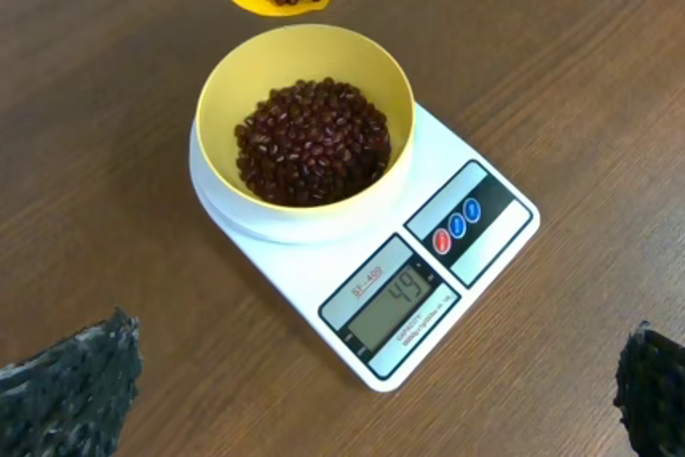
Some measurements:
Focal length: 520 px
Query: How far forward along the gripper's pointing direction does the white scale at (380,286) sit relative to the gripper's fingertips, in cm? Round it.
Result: 18
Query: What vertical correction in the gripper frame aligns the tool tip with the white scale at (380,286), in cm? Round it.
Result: down: 13
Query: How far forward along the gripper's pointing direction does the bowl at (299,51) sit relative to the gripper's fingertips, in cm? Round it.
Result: 25
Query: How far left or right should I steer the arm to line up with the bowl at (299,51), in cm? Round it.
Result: left: 5
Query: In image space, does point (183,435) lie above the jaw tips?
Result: no
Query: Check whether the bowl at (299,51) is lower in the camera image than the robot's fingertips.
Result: no
